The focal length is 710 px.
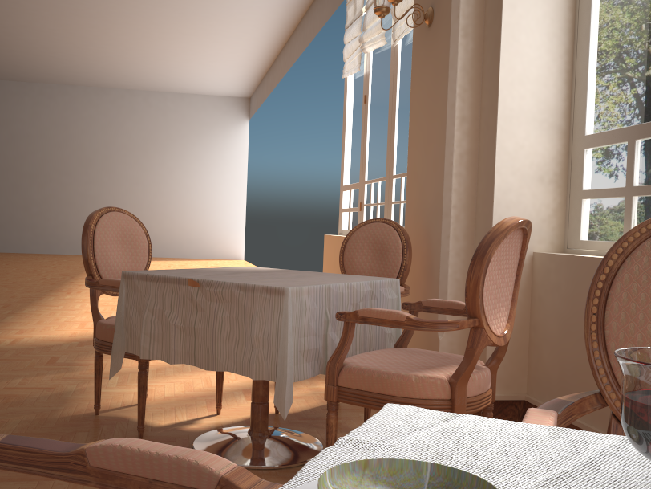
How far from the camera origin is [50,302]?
7.17 meters

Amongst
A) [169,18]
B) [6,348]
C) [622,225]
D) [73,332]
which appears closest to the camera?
[622,225]

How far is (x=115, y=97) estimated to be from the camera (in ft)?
54.9

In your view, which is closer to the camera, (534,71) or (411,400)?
(411,400)

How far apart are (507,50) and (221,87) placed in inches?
543

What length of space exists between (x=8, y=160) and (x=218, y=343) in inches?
620

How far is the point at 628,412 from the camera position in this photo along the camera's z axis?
34 cm

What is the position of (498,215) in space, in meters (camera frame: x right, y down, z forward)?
(0.76, -0.13, 3.19)

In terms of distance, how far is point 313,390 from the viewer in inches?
150

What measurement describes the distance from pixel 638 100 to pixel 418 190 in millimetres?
1174

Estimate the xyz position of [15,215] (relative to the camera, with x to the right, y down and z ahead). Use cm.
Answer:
(-726, -68, 1634)

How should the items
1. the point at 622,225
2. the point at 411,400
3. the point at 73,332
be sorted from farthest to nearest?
the point at 73,332
the point at 622,225
the point at 411,400

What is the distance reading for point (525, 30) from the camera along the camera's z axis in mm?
3188

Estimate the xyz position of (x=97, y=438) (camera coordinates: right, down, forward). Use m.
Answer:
(-0.91, 0.77, 2.80)

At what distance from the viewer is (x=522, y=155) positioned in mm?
3204

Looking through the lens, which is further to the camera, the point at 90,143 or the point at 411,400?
the point at 90,143

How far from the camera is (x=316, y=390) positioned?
3.81 m

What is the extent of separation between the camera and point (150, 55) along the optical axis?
43.8 ft

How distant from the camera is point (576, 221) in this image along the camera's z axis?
317 centimetres

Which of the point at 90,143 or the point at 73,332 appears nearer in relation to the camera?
the point at 73,332

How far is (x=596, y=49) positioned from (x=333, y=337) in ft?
5.67

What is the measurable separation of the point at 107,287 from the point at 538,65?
2.11 m

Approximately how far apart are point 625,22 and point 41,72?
14.6 metres
